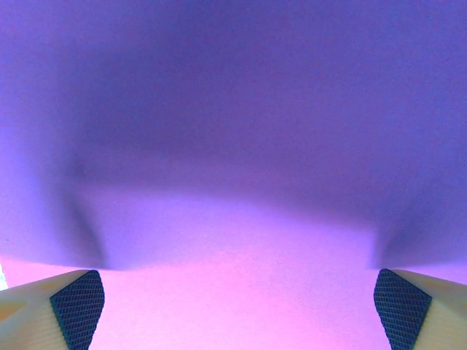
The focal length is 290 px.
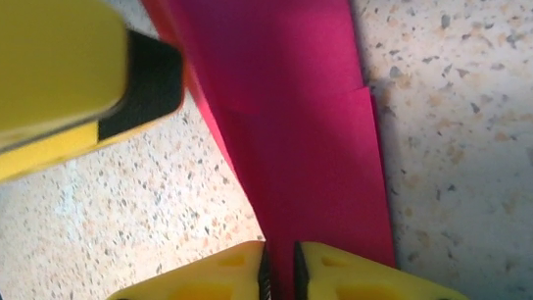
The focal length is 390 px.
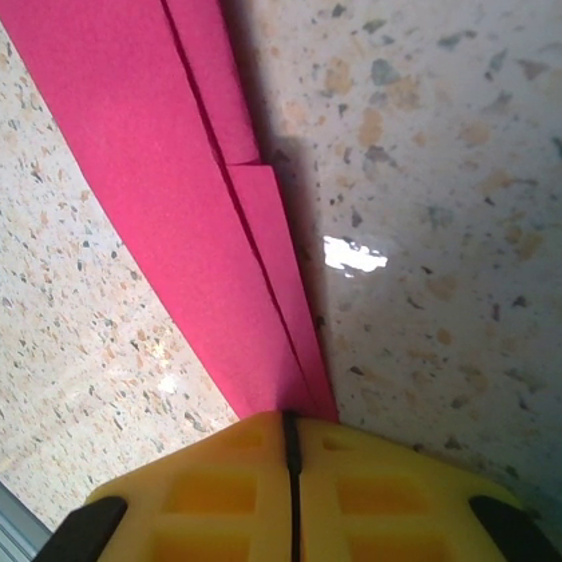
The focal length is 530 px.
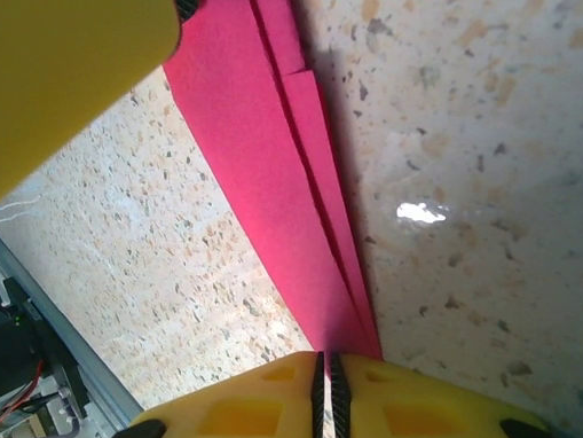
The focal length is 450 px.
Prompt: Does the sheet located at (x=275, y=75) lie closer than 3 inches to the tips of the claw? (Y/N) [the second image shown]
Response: Y.

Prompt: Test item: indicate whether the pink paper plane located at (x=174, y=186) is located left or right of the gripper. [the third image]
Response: Left.

